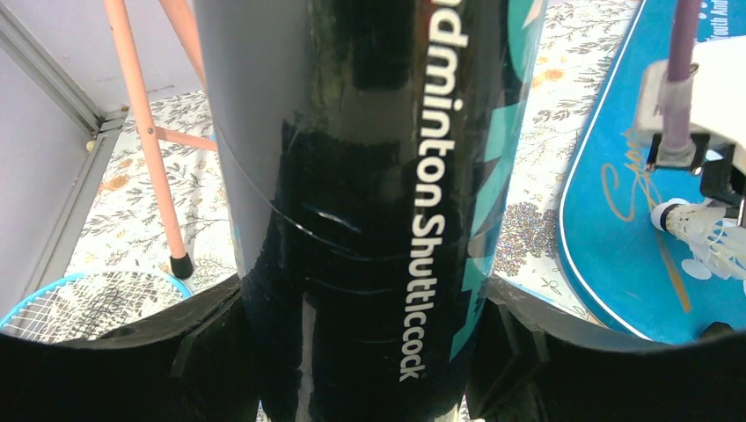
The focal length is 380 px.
Determine whether the bag at column 606, row 220 is positioned to the right of the gripper in the frame.
Yes
How far to the side of the end effector does the shuttlecock at column 708, row 238 lie in cm?
The arm's lateral step to align the jaws with the shuttlecock at column 708, row 238 is 25.0 cm right.
I want to know the distance between the gripper fingertips and the tube at column 369, row 220. [cm]
The tube at column 369, row 220 is located 8.5 cm from the end effector's fingertips.
What's the approach-axis offset to the shuttlecock at column 708, row 238 from the fingertips in cm?
Counting only the direction the gripper points, the shuttlecock at column 708, row 238 is ahead of the jaw tips by 8.4 cm.
